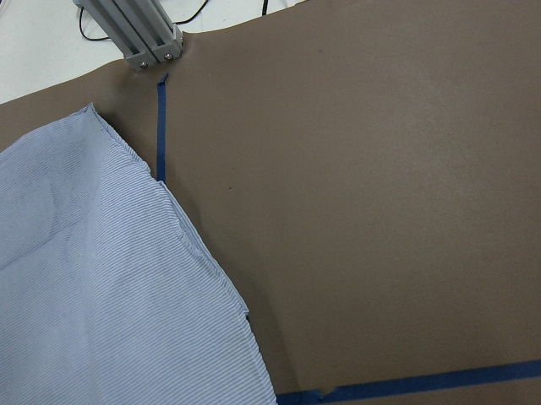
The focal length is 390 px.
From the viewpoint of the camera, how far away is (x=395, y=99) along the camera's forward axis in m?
0.36

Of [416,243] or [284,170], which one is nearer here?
[416,243]

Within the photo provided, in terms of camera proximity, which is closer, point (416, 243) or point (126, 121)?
point (416, 243)

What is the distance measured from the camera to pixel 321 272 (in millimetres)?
315

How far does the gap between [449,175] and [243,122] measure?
200 millimetres

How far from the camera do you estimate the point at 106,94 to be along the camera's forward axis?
477 millimetres

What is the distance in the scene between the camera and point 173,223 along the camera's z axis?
37.2cm

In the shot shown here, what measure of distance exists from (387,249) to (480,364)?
98 millimetres

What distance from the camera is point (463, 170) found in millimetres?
317

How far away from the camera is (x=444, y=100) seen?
0.35 m

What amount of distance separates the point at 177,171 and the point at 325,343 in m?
0.22

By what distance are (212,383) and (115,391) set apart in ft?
0.29

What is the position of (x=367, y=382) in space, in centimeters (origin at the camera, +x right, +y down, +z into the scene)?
(6.7, 12.8, 27.4)

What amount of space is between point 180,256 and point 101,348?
10.4 centimetres

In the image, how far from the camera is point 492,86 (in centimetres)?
33.9

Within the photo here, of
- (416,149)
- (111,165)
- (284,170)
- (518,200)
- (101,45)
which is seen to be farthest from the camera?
(101,45)

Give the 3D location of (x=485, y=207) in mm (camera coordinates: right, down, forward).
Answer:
(165, 5, 300)

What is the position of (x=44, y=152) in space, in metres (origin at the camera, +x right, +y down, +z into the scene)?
(-0.272, -0.059, 0.467)

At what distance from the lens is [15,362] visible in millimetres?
358

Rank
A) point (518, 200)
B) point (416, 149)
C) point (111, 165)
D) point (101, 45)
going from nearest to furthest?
1. point (518, 200)
2. point (416, 149)
3. point (111, 165)
4. point (101, 45)

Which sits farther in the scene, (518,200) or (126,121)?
(126,121)

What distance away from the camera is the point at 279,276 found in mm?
324

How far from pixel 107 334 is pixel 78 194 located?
0.16 metres
